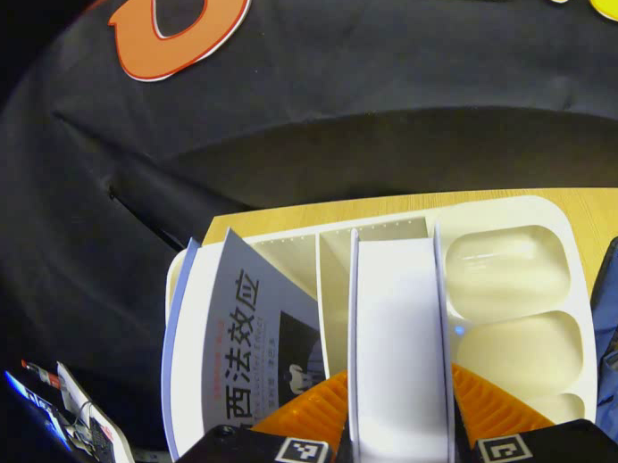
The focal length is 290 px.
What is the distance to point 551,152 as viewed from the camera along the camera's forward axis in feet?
0.851

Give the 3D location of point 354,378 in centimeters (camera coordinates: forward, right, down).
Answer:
(10.1, 1.4, 6.8)

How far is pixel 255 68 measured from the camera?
0.308 meters

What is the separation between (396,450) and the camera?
74 millimetres

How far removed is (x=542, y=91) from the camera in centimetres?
20.3

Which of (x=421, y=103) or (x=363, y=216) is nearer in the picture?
(x=421, y=103)

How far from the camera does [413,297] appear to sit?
4.57 inches

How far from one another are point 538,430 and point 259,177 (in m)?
0.493

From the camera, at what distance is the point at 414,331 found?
0.349 ft

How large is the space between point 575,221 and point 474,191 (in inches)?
6.79

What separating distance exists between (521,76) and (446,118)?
114 millimetres

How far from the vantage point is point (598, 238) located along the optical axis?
0.238 metres

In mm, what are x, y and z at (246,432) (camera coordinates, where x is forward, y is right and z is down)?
(69, -28, 70)

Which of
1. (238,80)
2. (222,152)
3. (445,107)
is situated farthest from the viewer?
(222,152)

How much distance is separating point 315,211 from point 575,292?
1.410ft

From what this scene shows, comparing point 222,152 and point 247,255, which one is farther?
point 222,152

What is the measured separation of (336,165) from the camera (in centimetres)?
41.7
